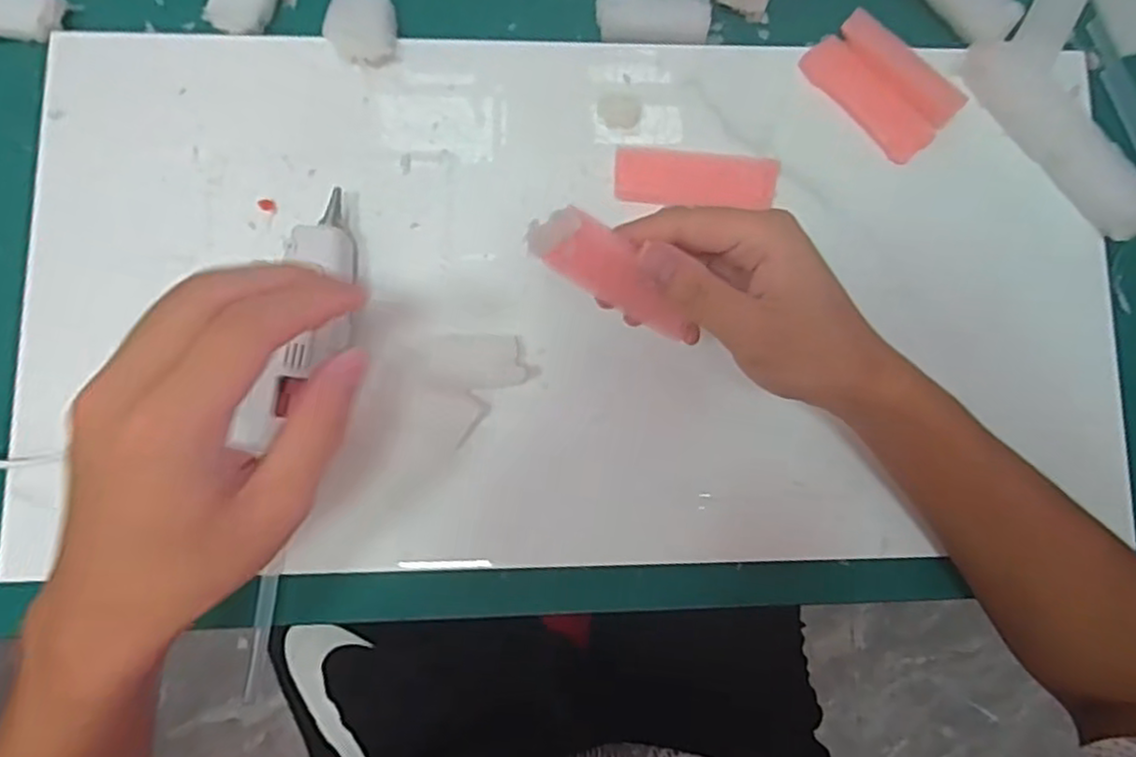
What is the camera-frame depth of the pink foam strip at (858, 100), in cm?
39.8
